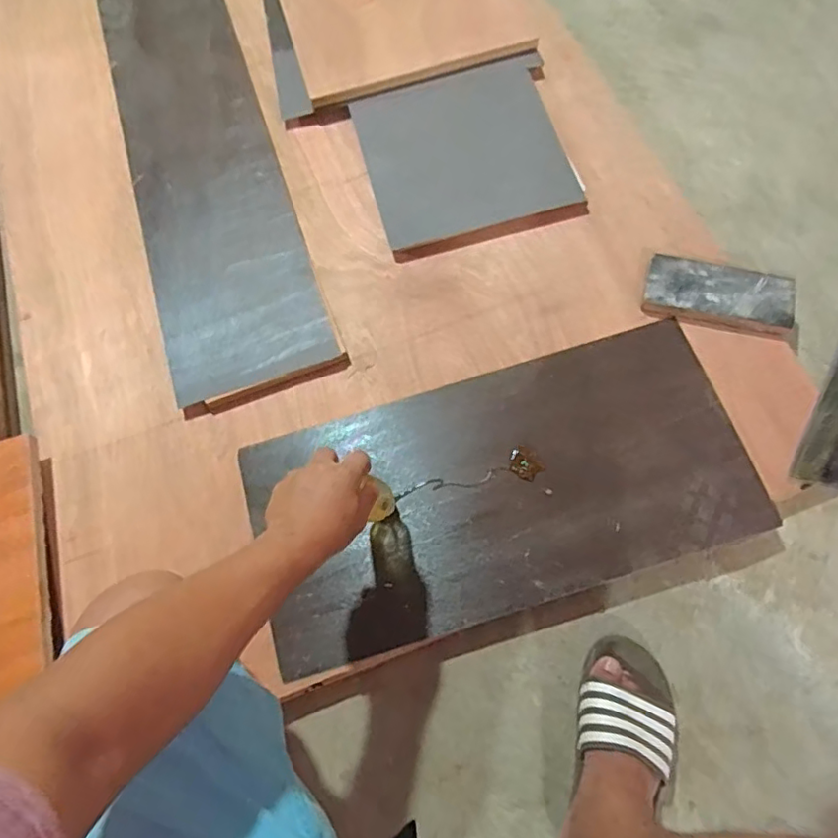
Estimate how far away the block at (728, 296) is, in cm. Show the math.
Endpoints: (644, 280), (795, 310)
Physical size ~ 21.8 cm
Size in the image = sqrt((795 - 644)**2 + (310 - 280)**2) = 154 px
Focal length ~ 580 px
Depth = focal length * physical size / size in the image = 580 * 21.8 / 154 = 82.1 cm
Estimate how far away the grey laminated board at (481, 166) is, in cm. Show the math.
Endpoints: (370, 180), (553, 127)
Physical size ~ 30.9 cm
Size in the image = sqrt((553 - 370)**2 + (180 - 127)**2) = 191 px
Depth = focal length * physical size / size in the image = 580 * 30.9 / 191 = 93.8 cm
